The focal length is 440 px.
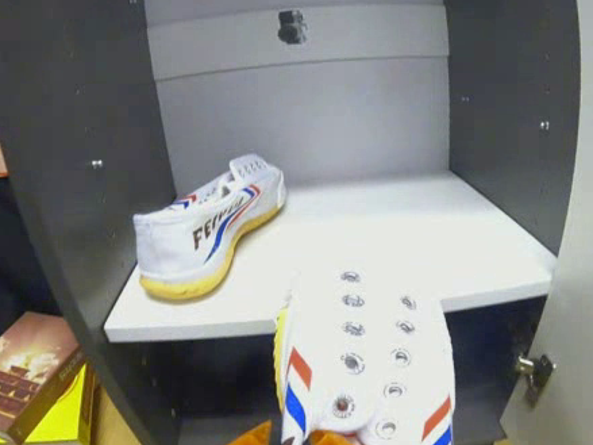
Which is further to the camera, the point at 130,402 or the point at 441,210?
the point at 441,210

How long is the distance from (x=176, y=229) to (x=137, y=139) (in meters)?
0.163

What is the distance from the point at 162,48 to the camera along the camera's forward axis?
45.0 cm

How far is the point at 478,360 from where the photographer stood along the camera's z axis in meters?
0.414

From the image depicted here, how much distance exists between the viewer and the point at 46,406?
0.439 meters

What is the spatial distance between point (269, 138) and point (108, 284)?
29.3cm

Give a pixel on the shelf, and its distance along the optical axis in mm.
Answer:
(370,234), 379 mm

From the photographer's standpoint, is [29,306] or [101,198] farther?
[29,306]

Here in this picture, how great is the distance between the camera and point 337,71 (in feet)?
1.548

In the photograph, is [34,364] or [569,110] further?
[34,364]

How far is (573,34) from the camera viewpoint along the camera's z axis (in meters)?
0.228

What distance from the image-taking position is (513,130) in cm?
35.0

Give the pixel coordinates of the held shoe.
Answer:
[374,373]

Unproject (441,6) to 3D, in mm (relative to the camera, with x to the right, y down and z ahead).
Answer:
(166, -287, 434)

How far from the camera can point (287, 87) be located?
480 mm

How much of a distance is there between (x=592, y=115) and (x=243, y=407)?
0.408 m

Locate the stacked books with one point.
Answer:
(20, 394)

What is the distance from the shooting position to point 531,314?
12.29 inches

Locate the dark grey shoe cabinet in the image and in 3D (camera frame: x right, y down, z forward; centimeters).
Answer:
[64, 76], at (-15.2, -11.2, 25.0)

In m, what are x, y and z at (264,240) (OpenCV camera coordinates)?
(-0.028, 0.017, 0.379)

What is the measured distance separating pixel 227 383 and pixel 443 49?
488 mm
